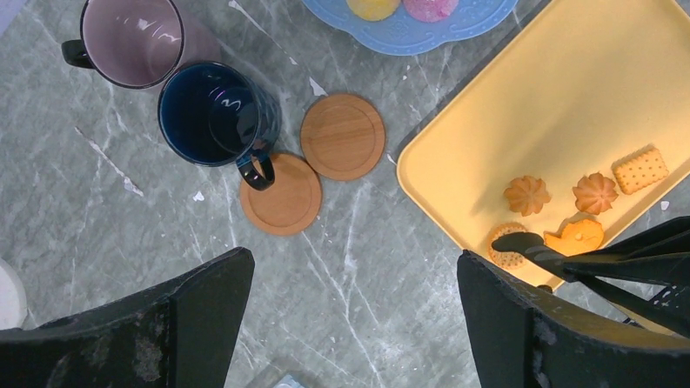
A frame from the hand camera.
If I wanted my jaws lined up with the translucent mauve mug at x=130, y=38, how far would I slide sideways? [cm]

From here, 22.3 centimetres to the left.

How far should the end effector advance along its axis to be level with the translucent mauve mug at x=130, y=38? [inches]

The translucent mauve mug at x=130, y=38 is 10.6 inches ahead.

